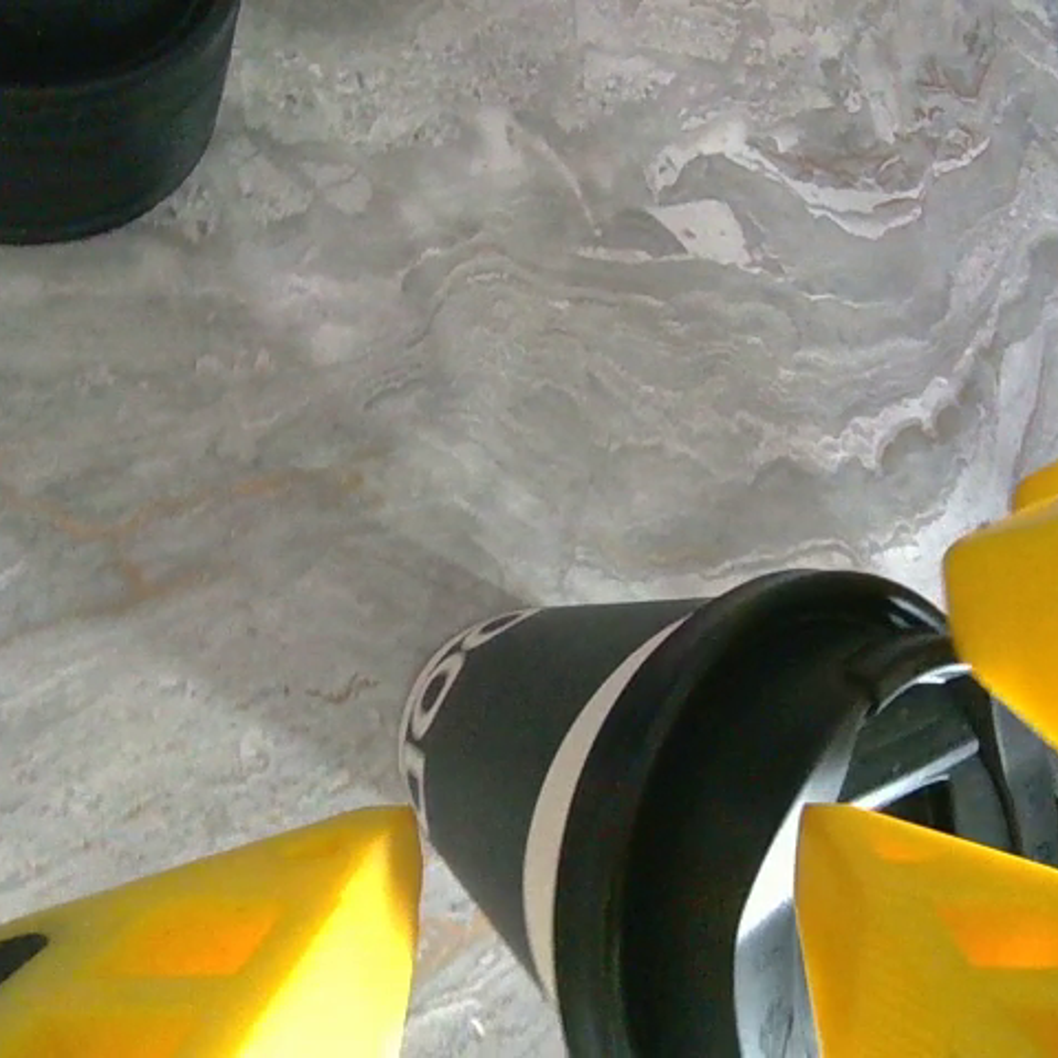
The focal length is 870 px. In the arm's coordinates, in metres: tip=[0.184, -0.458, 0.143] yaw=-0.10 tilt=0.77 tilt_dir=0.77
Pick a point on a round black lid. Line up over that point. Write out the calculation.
Round black lid: at (699, 821)
Spot straight below the gripper: (320, 738)
Gap right in the picture: about 0.015 m
Gap up in the picture: about 0.001 m
Picture right, in the arm's axes = (cos(yaw), sin(yaw)) = (cos(-0.10), sin(-0.10)) = (0.995, -0.100)
Picture up, in the arm's axes = (-sin(yaw), cos(yaw)) = (0.100, 0.995)
Move = gap right * picture right + gap up * picture up = 0.015 * (0.995, -0.100) + 0.001 * (0.100, 0.995) = (0.015, -0.001) m
New position = tip + move = (0.184, -0.458) + (0.015, -0.001) = (0.199, -0.459) m
Length of the move = sqrt(0.015^2 + (-0.001)^2) = 0.015 m
Already lined up (within 0.02 m)? 0.015 < 0.02, so yes
